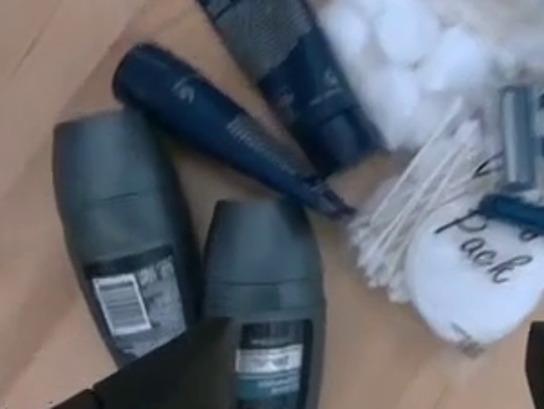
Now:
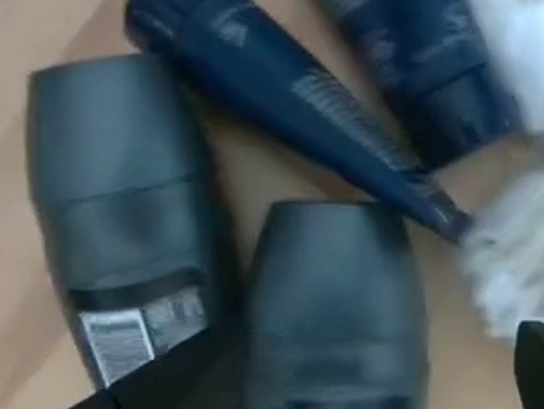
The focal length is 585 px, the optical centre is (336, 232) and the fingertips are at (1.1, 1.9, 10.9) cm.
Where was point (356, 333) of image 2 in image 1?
[276, 277]
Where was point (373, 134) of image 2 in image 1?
[282, 156]
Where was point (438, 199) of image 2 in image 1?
[328, 196]
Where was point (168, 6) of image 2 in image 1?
[143, 77]
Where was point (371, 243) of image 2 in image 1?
[283, 223]
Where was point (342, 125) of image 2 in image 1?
[261, 152]
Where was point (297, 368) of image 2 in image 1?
[238, 302]
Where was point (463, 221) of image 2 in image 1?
[347, 212]
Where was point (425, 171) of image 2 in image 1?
[320, 176]
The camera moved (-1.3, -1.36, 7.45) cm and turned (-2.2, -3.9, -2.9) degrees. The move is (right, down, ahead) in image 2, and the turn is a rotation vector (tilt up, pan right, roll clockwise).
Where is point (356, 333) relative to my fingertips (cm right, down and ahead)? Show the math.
In image 1: (276, 277)
Lens distortion: small
Without the rotation = (276, 277) rotated by (2.2, 3.9, 2.9) degrees = (314, 252)
Shift in y = 252 - 333 = -81 px
Pixels from centre = 252 - 232 = 20 px
Depth = (focal length · move down - pixels from centre · move ahead) / shift = (585 · (-1.36) - 20 · 7.45) / (-81) = (-795.6 - 149) / (-81) = -944.6 / (-81) = 11.7 cm
Right of the camera = (x - centre x) · depth / focal length = (356 - 336) · 11.7 / 585 = 0.4 cm
Down from the camera = (y - centre y) · depth / focal length = (333 - 232) · 11.7 / 585 = 2.0 cm
From the fingertips = (right, down, depth) - fingertips = (0.4, 2.0, 11.7) - (1.1, 1.9, 10.9) = (-0.7, 0.1, 0.8) cm
Between the fingers? maybe
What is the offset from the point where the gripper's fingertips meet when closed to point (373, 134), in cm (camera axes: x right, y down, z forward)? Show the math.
In image 1: (282, 156)
Lens distortion: small
Without the rotation = (282, 156) rotated by (2.2, 3.9, 2.9) degrees = (326, 132)
Shift in x = 326 - 373 = -47 px
Pixels from centre = 326 - 336 = -10 px
Depth = (focal length · move right - pixels from centre · move ahead) / shift = (585 · (-1.3) - (-10) · 7.45) / (-47) = (-760.5 - (-74.5)) / (-47) = -686 / (-47) = 14.6 cm
Right of the camera = (x - centre x) · depth / focal length = (373 - 336) · 14.6 / 585 = 0.9 cm
Down from the camera = (y - centre y) · depth / focal length = (134 - 232) · 14.6 / 585 = -2.4 cm
From the fingertips = (right, down, depth) - fingertips = (0.9, -2.4, 14.6) - (1.1, 1.9, 10.9) = (-0.2, -4.3, 3.7) cm
Between the fingers? no
